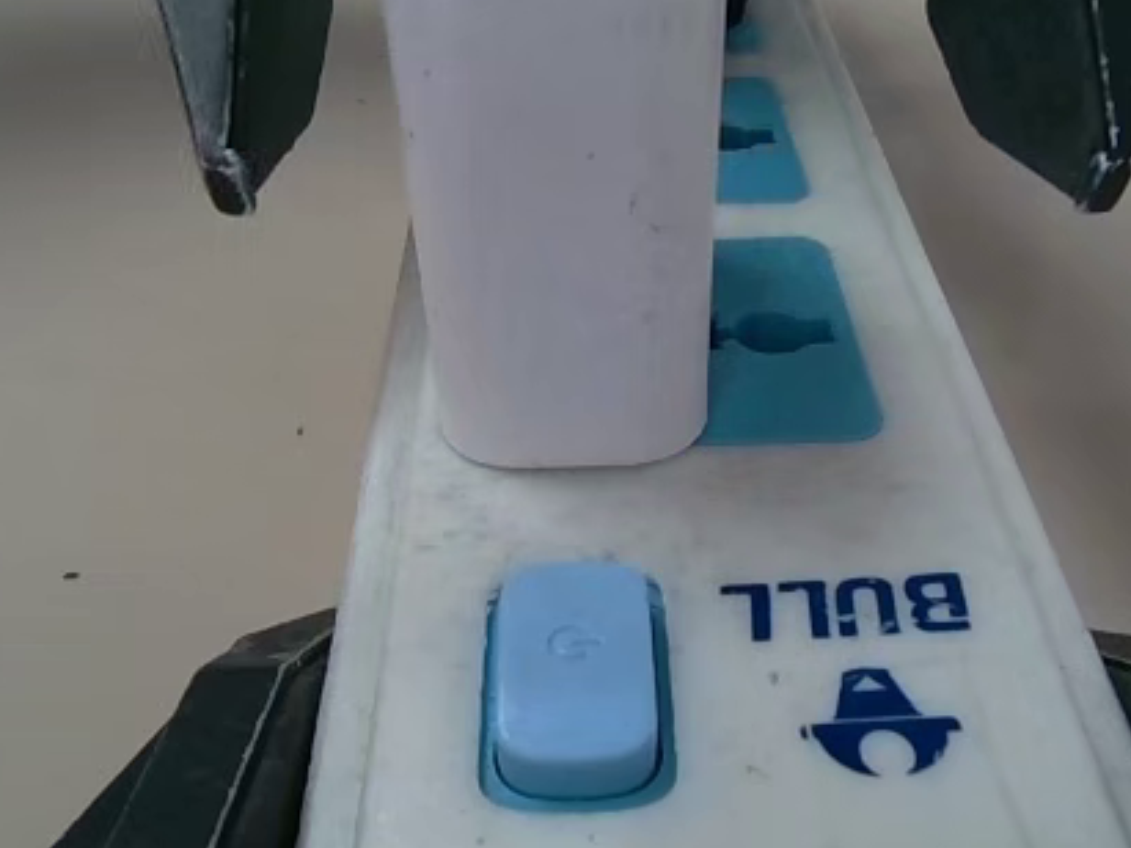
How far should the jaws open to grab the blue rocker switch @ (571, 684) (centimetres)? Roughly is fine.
The blue rocker switch @ (571, 684): about 1 centimetre.

